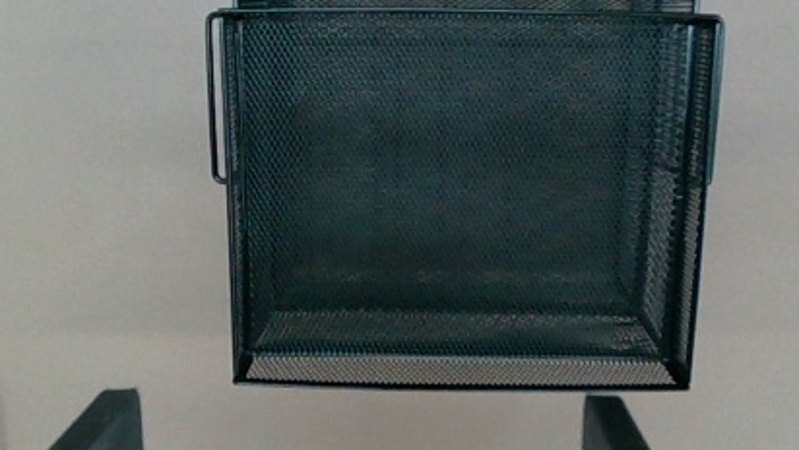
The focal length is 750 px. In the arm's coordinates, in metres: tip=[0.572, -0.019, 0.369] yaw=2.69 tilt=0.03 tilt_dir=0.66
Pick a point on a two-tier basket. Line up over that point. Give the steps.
Two-tier basket: at (462, 194)
Spot straight below the gripper: (403, 148)
Error right in the picture: about 0.041 m
Error up in the picture: about -0.034 m
Picture right, in the arm's axes = (cos(yaw), sin(yaw)) = (cos(2.69), sin(2.69)) = (-0.900, 0.436)
Picture up, in the arm's axes = (-sin(yaw), cos(yaw)) = (-0.436, -0.900)
Move = error right * picture right + error up * picture up = 0.041 * (-0.900, 0.436) + (-0.034) * (-0.436, -0.900) = (-0.022, 0.048) m
Target = tip + move = (0.572, -0.019) + (-0.022, 0.048) = (0.550, 0.029) m
Distance to move = sqrt((-0.022)^2 + 0.048^2) = 0.053 m
Already lined up (within 0.02 m)? 0.053 >= 0.02, so no
